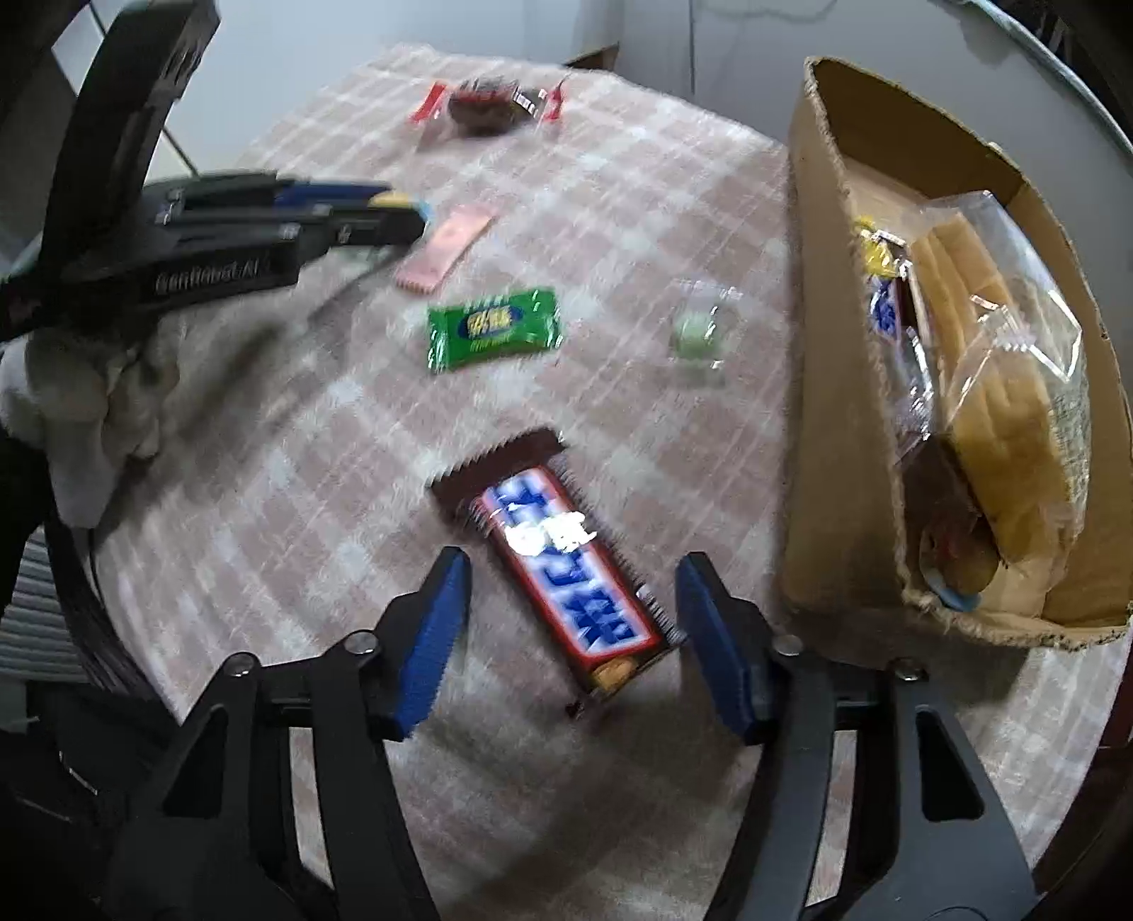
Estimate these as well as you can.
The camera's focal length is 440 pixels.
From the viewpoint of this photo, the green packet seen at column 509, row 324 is 0.142 meters away.
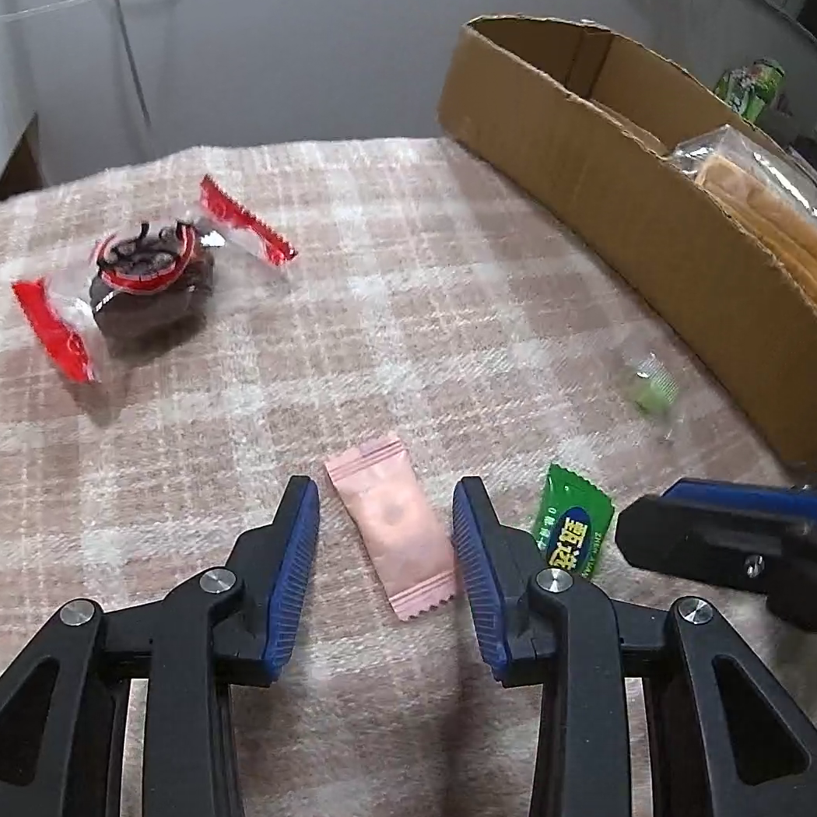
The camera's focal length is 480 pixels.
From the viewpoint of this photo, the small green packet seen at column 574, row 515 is 0.126 meters away.
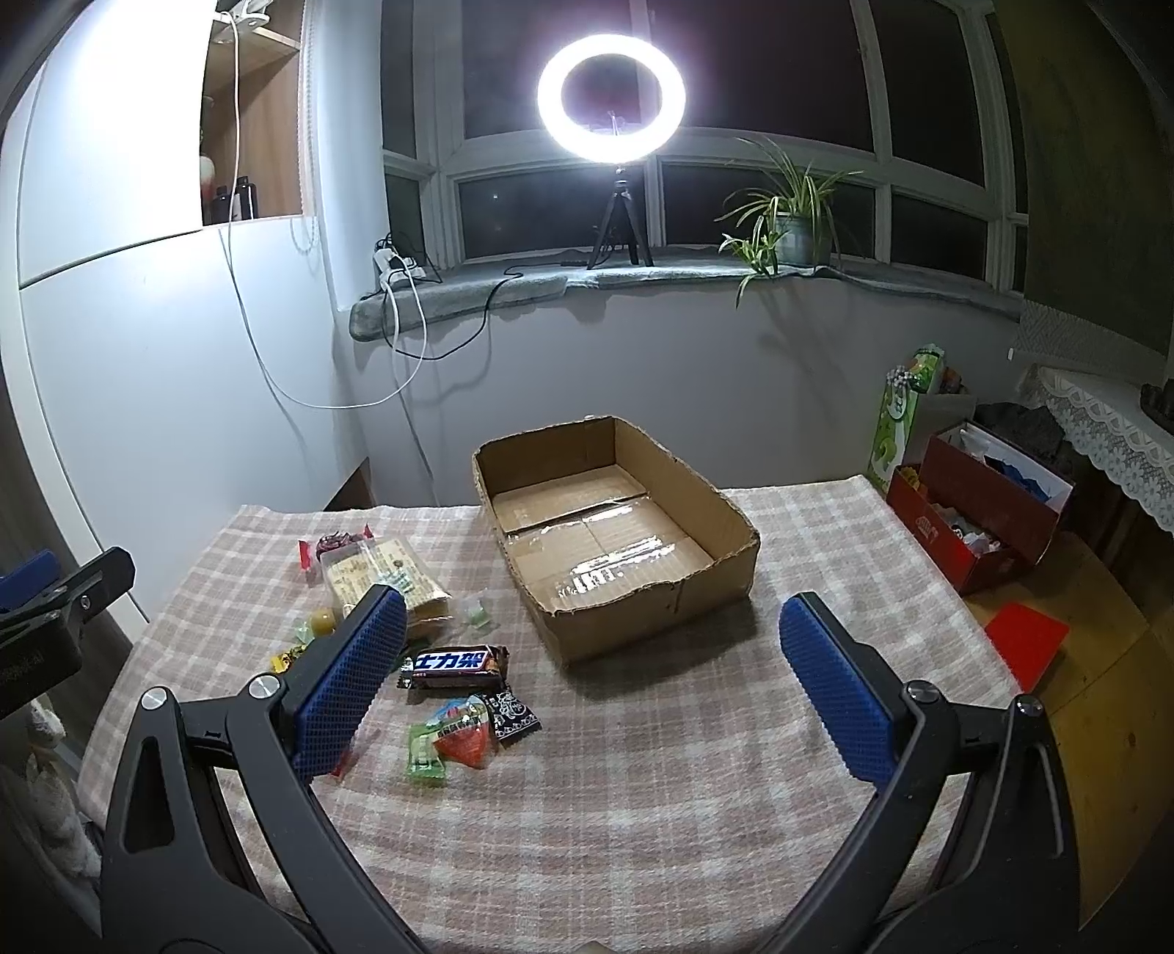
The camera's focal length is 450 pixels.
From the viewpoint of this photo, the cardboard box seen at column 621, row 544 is 0.396 meters away.
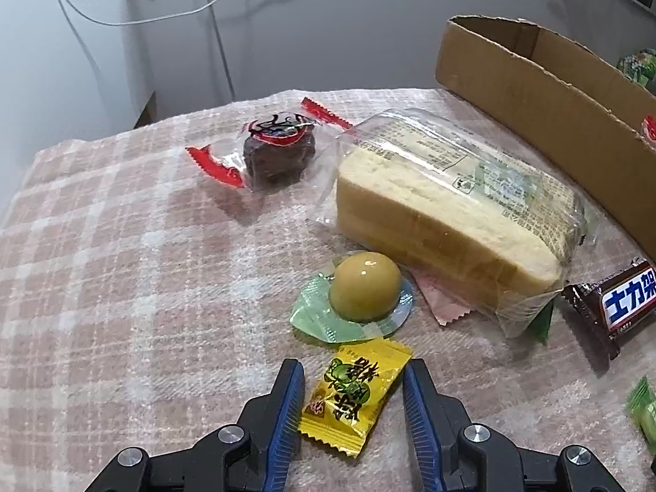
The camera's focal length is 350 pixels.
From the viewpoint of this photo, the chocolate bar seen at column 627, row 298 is 0.125 meters away.
